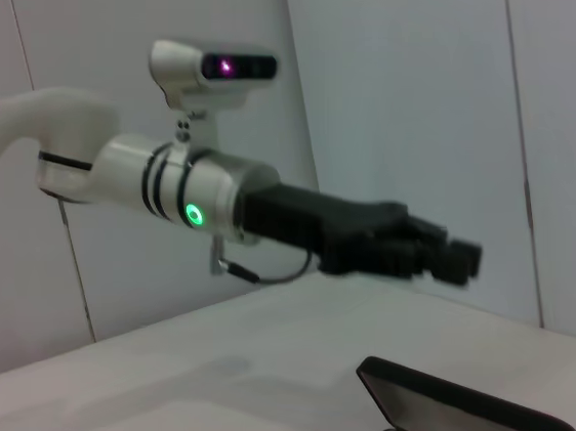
| viewer distance to the point at (55, 138) | 19.9 inches |
| viewer distance to the case lid at pixel (461, 410) | 15.4 inches |
| viewer distance to the point at (329, 139) | 34.9 inches |
